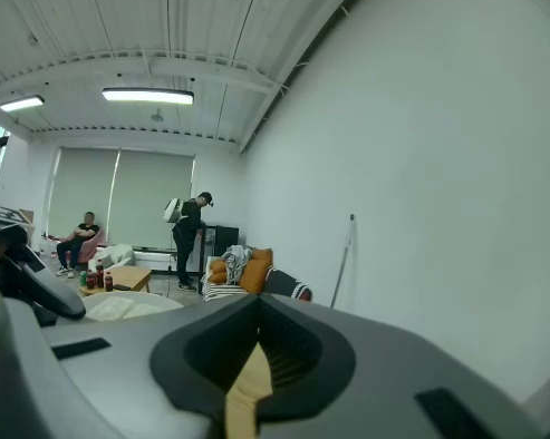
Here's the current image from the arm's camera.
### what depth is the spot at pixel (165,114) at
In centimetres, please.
Around 221.2 centimetres.

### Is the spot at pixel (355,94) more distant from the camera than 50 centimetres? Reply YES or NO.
YES

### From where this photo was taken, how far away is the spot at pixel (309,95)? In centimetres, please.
Around 126.5 centimetres.

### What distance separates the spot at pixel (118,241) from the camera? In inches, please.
Close to 102.5 inches.

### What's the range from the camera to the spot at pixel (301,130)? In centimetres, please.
Somewhere near 138.0 centimetres.

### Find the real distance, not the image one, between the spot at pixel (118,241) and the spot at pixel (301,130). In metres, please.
About 3.770 metres, straight-line.

